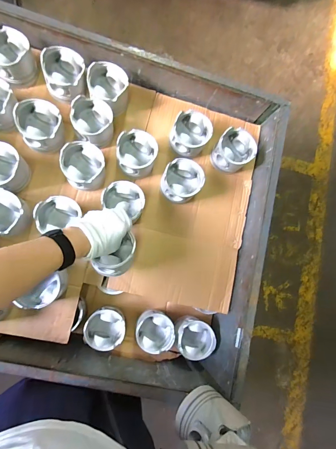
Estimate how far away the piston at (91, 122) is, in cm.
65.5
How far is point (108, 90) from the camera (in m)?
0.63
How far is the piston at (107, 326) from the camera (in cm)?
68.6
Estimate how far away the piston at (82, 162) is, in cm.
64.4
